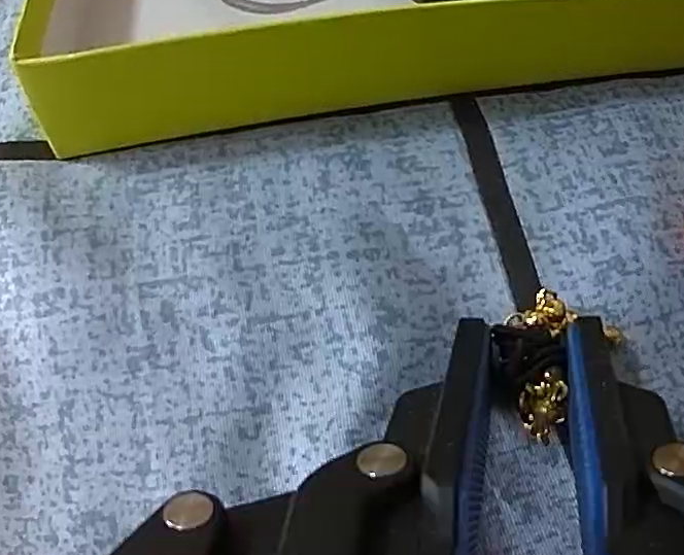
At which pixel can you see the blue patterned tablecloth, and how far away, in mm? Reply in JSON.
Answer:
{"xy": [173, 288], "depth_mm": 136}

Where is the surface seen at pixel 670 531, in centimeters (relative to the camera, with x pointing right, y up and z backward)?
(3.8, -3.4, -6.7)

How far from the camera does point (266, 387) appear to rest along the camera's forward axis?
12.7 cm

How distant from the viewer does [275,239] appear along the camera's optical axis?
0.140m

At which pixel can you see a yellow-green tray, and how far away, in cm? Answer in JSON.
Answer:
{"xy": [431, 69], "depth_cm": 14.4}

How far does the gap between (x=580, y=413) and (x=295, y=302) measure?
0.210 ft

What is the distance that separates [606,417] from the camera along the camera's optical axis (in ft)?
0.282

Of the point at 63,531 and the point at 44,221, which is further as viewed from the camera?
the point at 44,221

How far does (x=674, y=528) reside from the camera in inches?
2.67

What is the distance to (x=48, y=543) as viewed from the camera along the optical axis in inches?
4.47

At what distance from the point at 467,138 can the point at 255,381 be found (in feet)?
0.250

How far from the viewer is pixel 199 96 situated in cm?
14.0

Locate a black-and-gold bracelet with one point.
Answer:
[540,360]

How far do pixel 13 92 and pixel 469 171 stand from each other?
0.134 metres

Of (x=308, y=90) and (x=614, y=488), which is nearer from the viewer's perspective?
(x=614, y=488)

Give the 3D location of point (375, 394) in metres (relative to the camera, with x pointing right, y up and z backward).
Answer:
(0.006, -0.023, -0.124)

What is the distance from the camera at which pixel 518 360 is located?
4.70 inches

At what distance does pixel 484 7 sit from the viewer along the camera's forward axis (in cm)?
12.7

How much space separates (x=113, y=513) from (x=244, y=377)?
41 mm

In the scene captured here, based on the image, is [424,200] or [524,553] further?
[424,200]
